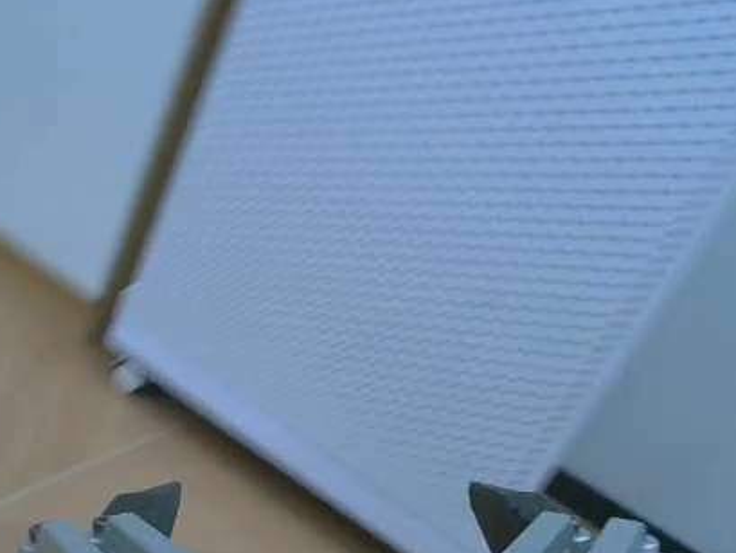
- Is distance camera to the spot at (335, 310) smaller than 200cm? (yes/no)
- Yes.
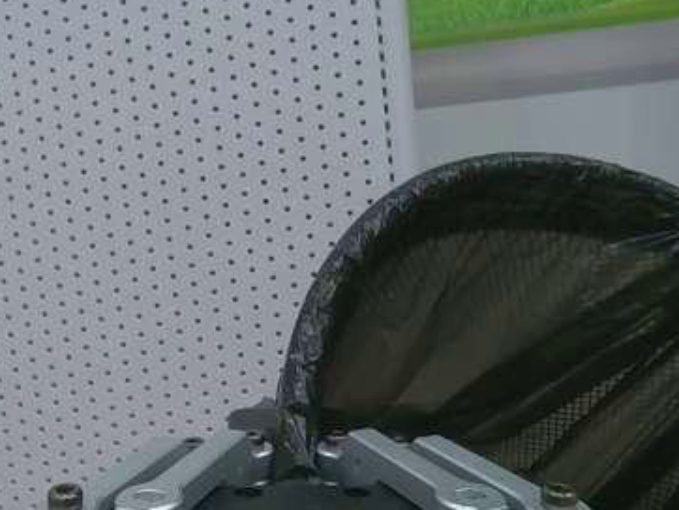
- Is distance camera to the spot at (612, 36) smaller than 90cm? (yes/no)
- No.
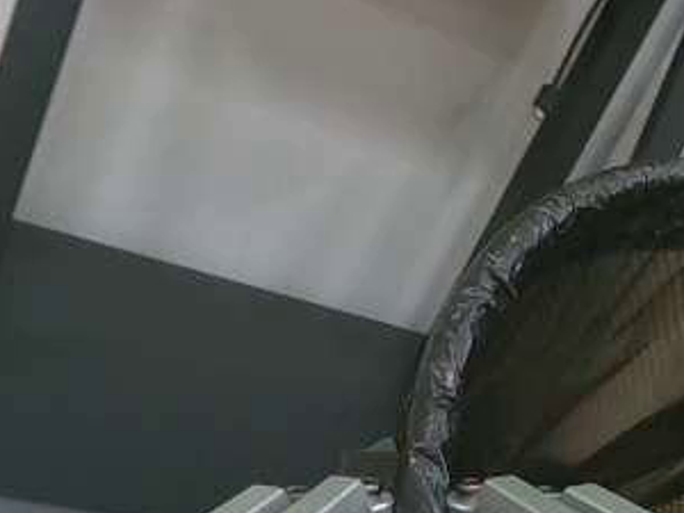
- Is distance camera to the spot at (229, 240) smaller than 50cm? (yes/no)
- No.
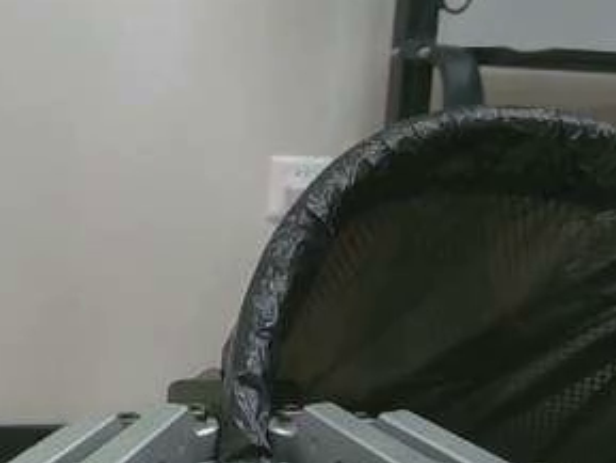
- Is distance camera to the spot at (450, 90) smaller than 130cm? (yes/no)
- Yes.
